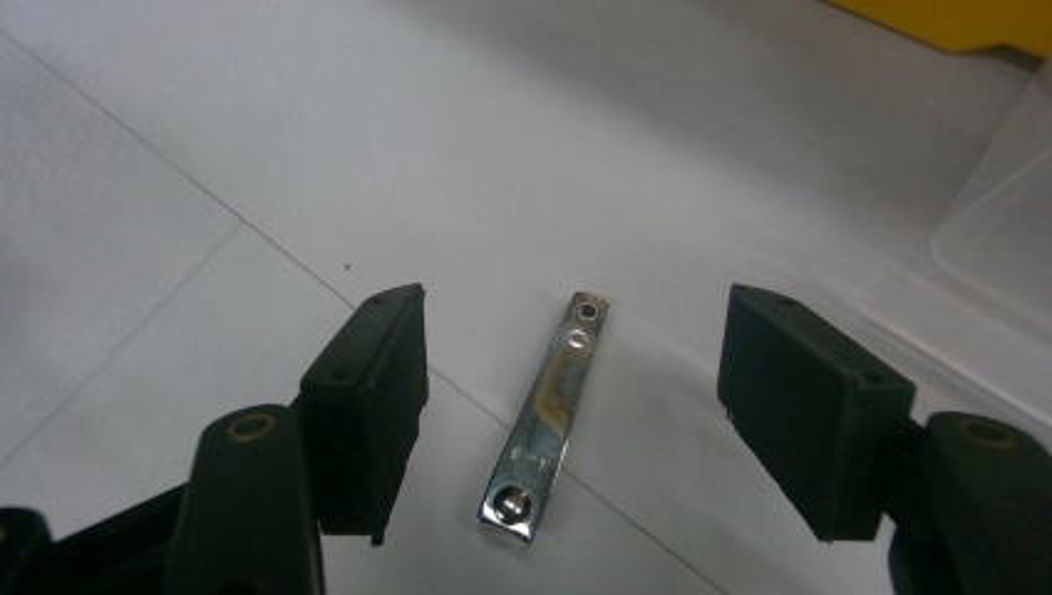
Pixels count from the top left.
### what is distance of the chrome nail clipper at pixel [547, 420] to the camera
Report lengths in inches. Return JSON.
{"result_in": 4.5}

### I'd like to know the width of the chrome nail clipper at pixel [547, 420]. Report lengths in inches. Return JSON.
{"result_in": 0.4}

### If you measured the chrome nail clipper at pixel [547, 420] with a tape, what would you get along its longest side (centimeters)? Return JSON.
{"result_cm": 5.5}

